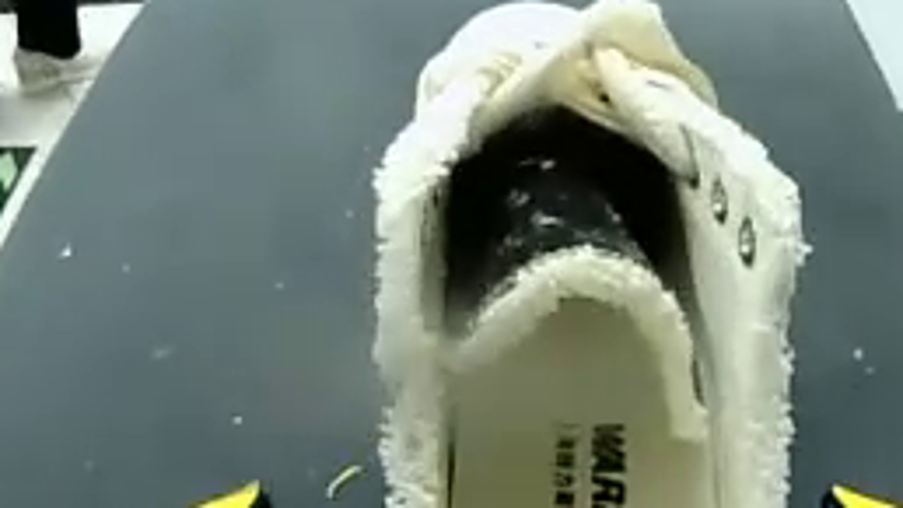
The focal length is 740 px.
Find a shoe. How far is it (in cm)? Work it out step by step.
Position in the image: (593, 246)
Edges: (386, 423), (789, 423)
Size in the image = 789 - 386 = 403 px
True size: about 7.6 cm
Depth = focal length * true size / size in the image = 740 * 7.6 / 403 = 14.0 cm
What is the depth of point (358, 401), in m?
0.209
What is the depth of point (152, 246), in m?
0.235
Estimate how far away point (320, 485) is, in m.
0.191
